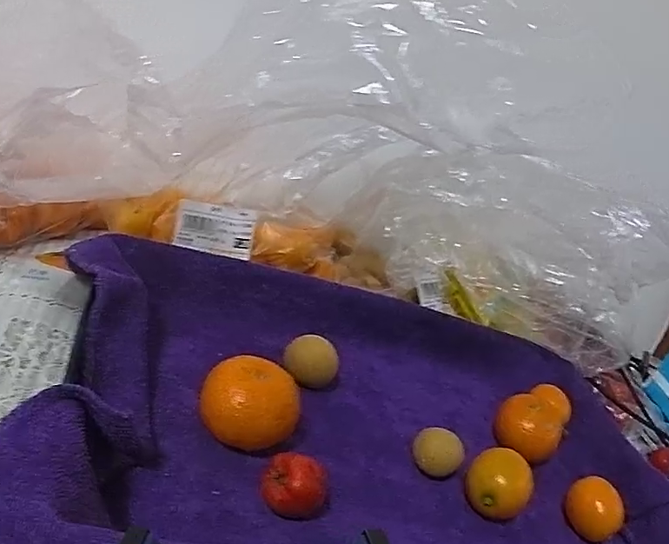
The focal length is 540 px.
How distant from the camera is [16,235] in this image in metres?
0.296

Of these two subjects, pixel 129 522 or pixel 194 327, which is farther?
pixel 194 327

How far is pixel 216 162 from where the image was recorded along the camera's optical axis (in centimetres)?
33.9

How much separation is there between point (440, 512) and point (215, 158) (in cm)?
24.8

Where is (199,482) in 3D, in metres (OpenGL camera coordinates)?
(-0.050, -0.078, -0.184)

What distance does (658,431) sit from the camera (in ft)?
1.266

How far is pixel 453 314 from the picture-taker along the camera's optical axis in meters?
0.393

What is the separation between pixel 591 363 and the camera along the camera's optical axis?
0.374 metres

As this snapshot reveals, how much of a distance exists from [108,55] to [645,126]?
1.902 feet

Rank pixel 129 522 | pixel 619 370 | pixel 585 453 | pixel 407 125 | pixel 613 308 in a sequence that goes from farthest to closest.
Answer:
pixel 619 370 → pixel 613 308 → pixel 585 453 → pixel 407 125 → pixel 129 522

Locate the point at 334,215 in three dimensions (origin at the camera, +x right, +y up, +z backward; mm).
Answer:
(1, 41, -389)

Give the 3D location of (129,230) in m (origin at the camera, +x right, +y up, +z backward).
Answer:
(-0.142, 0.034, -0.359)

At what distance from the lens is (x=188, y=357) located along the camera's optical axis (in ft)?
0.848

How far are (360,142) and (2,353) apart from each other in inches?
9.57

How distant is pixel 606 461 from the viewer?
0.994ft

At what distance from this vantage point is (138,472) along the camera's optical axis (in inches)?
6.91

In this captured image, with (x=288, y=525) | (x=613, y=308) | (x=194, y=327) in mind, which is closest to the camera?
(x=288, y=525)

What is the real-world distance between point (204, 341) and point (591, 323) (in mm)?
282

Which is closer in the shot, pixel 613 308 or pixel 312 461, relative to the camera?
pixel 312 461

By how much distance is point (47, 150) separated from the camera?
10.02 inches

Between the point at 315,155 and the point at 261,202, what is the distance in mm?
52

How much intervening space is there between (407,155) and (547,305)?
0.148m
